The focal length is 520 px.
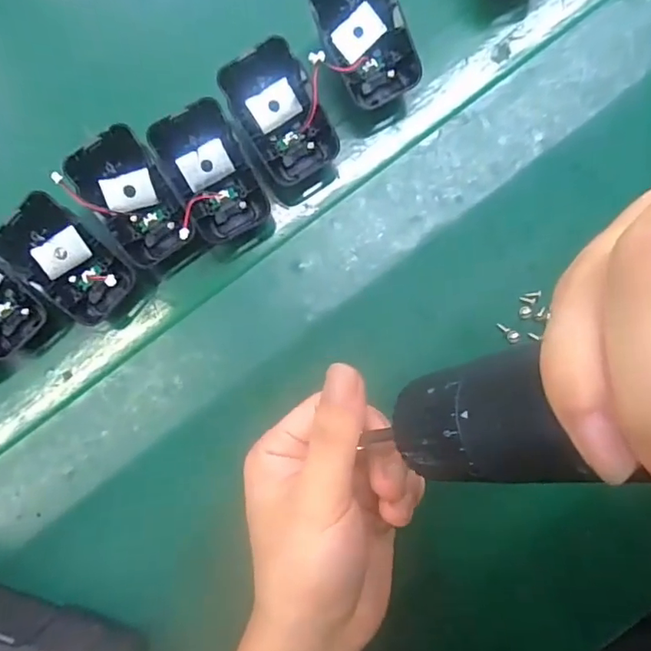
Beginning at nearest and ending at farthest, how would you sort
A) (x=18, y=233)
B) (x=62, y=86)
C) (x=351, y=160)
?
(x=18, y=233), (x=351, y=160), (x=62, y=86)

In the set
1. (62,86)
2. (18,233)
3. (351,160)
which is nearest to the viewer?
(18,233)

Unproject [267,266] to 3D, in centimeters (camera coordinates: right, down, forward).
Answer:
(-3.5, -3.4, 31.3)

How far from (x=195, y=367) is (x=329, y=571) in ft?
0.51

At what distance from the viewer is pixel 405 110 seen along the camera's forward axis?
0.33 meters

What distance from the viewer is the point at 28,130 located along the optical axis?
56.7cm

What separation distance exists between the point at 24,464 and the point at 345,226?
0.23 m

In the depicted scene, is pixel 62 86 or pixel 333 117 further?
pixel 62 86

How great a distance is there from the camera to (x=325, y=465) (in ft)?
0.65

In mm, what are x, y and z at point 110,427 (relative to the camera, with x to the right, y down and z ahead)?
(-128, 61, 303)

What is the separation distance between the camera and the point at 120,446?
30.2 centimetres

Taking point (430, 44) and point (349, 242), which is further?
point (430, 44)

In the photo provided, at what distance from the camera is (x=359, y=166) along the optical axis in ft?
1.05

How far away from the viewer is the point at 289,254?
0.31 meters

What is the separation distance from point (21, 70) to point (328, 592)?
0.58m

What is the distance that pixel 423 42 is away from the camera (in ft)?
1.12

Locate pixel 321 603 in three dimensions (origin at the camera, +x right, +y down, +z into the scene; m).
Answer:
(-0.002, 0.108, 0.194)

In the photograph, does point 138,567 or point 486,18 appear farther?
point 486,18

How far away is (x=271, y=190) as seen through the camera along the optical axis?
31.1 cm

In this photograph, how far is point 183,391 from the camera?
0.30 metres

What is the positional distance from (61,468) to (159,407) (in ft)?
0.23

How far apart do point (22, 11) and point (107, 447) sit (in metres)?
0.43
